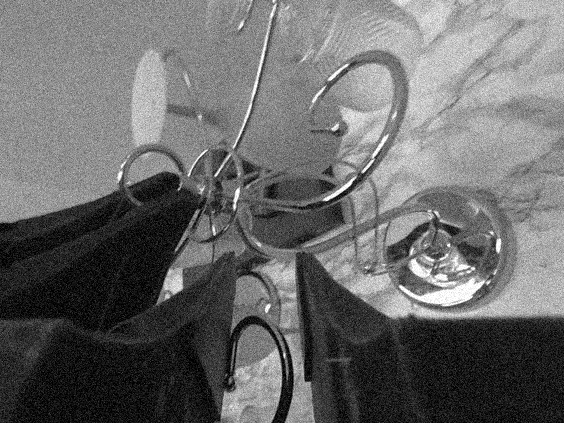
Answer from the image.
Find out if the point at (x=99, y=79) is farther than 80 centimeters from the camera no
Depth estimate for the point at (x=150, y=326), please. about 7.4 centimeters
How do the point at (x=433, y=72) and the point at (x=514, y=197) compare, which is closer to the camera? the point at (x=514, y=197)
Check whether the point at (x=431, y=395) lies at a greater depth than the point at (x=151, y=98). no
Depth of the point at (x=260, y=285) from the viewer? about 62.6 centimeters
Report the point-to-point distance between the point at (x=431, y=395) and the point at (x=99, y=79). about 74.6 centimeters
